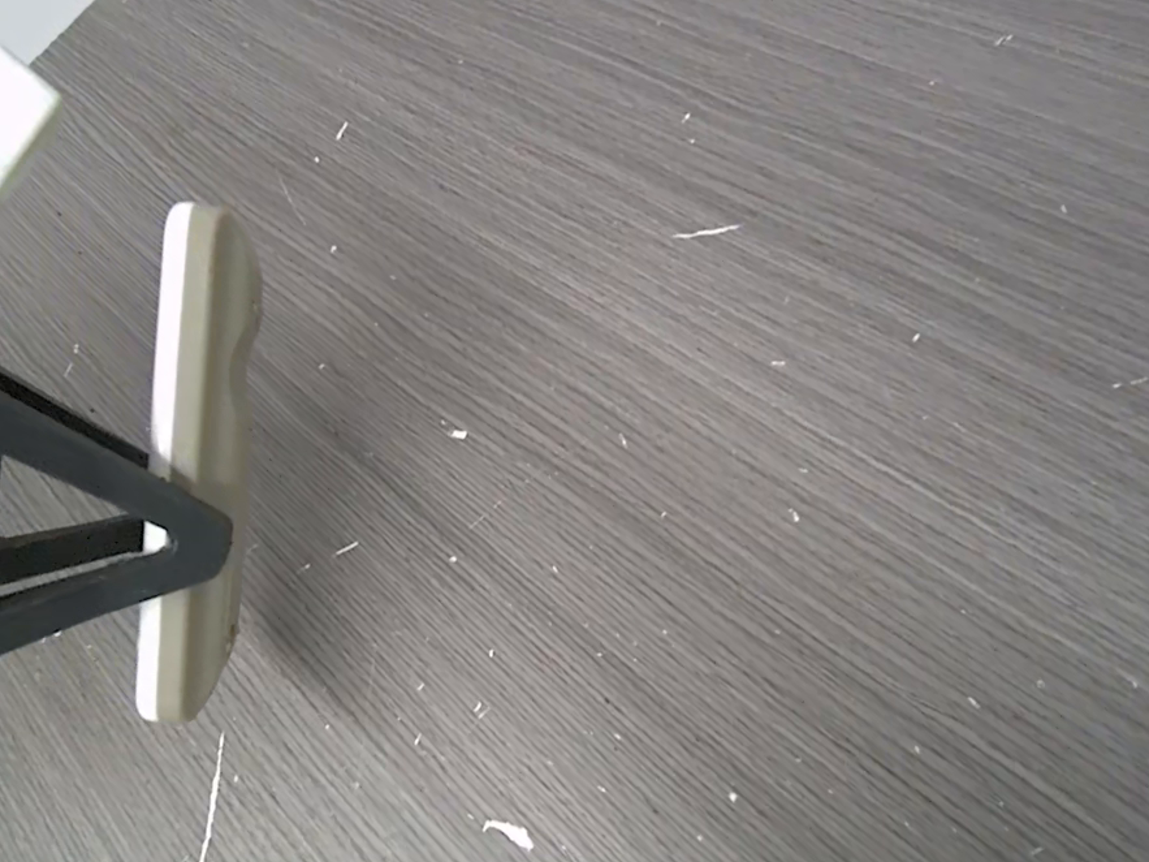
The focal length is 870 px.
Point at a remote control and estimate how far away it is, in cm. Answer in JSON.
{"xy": [198, 366], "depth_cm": 22.7}
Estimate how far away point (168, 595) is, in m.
0.236
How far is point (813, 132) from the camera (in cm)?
33.0
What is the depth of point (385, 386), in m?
0.348
